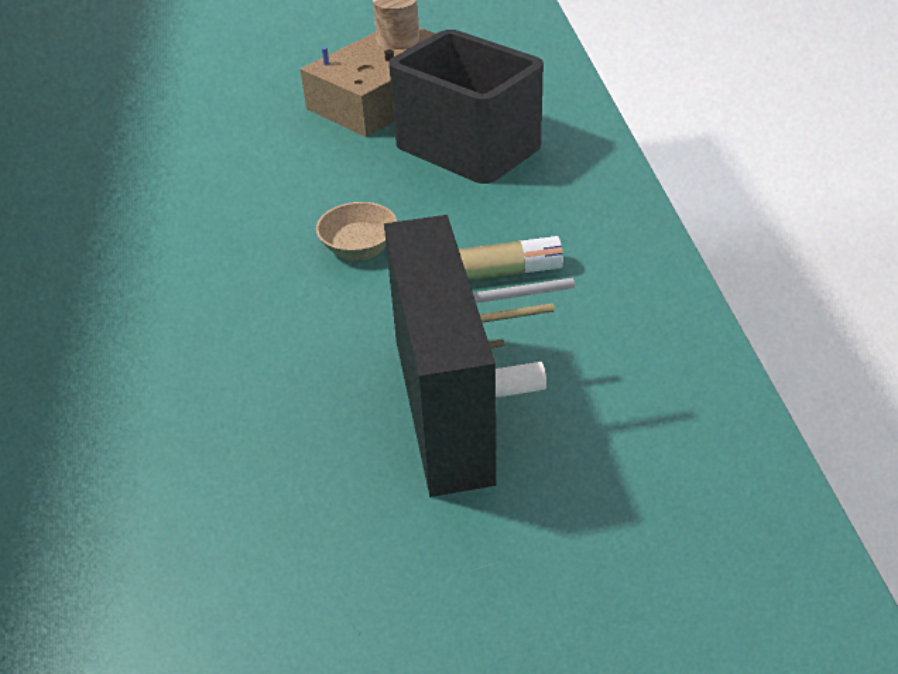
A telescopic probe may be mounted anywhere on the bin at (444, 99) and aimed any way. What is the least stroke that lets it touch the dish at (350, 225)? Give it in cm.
approximately 8 cm
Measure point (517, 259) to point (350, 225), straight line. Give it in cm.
approximately 13 cm
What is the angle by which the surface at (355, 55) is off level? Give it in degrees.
approximately 0 degrees
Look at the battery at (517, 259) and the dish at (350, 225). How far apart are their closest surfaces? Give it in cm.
approximately 4 cm
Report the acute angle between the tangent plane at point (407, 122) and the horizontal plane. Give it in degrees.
approximately 90 degrees
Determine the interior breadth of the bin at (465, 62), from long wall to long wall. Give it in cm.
approximately 6 cm
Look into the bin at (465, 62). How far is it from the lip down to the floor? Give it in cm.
approximately 6 cm
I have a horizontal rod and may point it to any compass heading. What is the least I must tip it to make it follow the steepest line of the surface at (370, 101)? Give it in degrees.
approximately 89 degrees
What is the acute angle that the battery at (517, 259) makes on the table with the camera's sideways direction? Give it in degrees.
approximately 9 degrees
